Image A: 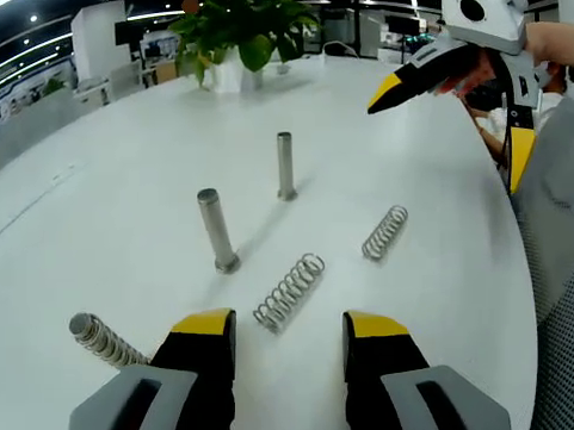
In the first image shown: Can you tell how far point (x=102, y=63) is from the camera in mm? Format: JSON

{"result_mm": 3143}

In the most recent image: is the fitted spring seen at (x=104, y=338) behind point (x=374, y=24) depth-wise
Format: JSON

{"result": false}

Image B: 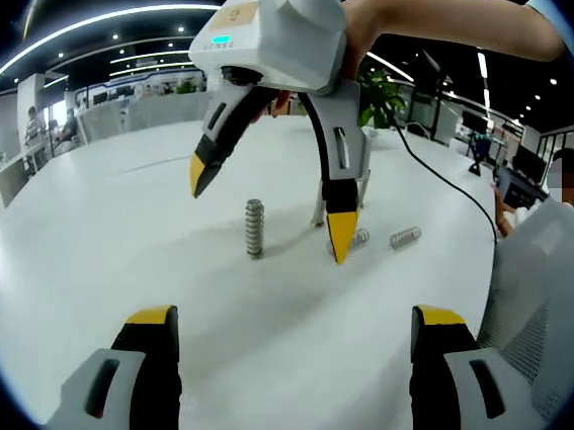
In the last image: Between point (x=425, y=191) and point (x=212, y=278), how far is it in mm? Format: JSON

{"result_mm": 455}

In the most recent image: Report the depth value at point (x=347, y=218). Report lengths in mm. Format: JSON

{"result_mm": 146}

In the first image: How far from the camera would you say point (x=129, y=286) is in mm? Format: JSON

{"result_mm": 152}

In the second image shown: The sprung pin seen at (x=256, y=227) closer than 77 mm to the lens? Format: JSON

{"result": false}

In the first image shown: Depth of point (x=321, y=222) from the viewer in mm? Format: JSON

{"result_mm": 200}

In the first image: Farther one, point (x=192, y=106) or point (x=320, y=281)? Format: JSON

{"result": "point (x=192, y=106)"}

